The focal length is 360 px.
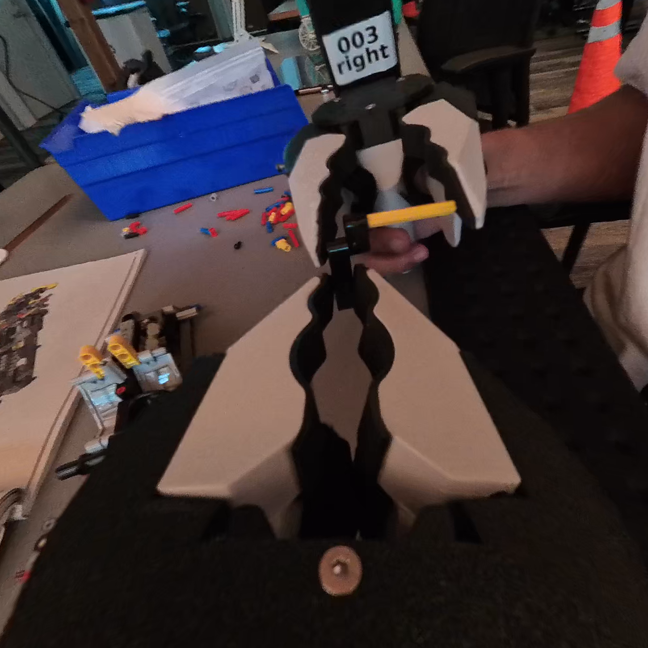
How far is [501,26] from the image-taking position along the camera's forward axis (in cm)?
91.8

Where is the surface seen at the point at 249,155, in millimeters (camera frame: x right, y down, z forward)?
(-93, -214, 464)

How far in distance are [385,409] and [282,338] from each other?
0.121 feet

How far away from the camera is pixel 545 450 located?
68 mm

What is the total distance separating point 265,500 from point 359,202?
6.99 inches

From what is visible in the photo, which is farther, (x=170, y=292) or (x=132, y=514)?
(x=170, y=292)

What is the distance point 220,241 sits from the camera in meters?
0.402

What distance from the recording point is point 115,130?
0.335 m

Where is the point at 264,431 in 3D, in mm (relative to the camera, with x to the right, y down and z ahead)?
(-12, 22, 75)

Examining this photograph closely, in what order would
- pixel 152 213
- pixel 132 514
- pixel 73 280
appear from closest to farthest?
1. pixel 132 514
2. pixel 73 280
3. pixel 152 213

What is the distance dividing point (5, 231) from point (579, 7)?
5.286 m

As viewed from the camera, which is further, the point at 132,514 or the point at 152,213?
the point at 152,213

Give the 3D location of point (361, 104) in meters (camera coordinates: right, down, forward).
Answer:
(0.023, -0.128, 0.207)

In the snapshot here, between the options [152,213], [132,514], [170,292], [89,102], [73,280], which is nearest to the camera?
[132,514]

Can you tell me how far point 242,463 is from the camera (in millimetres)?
69

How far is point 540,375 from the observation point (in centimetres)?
19.4

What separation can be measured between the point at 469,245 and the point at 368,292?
20.0 cm

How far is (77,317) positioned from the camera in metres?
0.348

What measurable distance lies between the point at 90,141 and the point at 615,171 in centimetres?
52.7

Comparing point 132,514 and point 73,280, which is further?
point 73,280

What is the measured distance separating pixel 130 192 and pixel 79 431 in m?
0.322

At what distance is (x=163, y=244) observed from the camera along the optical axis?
0.420 meters

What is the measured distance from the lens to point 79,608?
0.052 m
